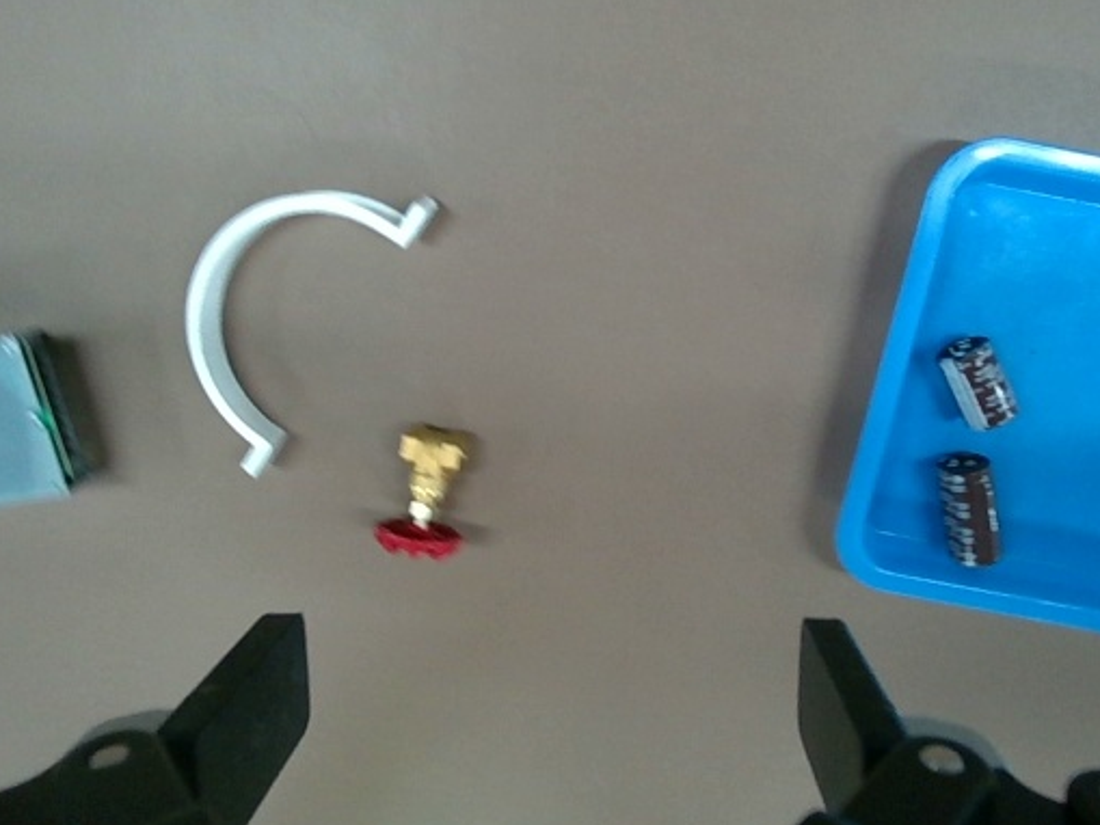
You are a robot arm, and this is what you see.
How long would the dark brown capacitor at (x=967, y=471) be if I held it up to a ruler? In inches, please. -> I'd put the dark brown capacitor at (x=967, y=471) at 2.6 in.
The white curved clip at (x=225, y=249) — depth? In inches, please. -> It's about 18.7 in away.
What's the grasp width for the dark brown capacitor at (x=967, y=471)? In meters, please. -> Best guess: 0.029 m.
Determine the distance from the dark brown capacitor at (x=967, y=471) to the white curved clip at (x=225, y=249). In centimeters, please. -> approx 44.0 cm
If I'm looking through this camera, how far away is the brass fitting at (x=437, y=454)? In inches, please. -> Maybe 19.4 in.
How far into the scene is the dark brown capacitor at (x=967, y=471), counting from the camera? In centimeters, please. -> Estimated at 47.3 cm.
